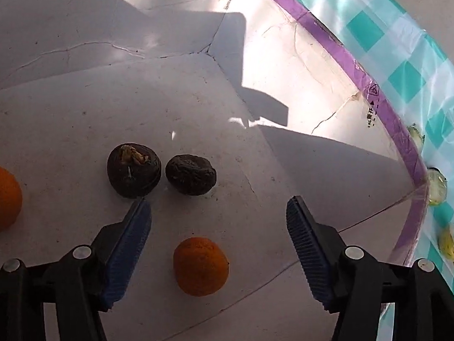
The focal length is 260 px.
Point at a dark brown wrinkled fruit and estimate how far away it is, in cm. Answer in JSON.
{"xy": [191, 174], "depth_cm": 17.6}
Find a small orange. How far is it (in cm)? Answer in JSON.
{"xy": [200, 263], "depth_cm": 13.8}
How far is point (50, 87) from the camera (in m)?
0.20
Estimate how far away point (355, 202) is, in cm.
18.2
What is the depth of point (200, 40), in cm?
27.1
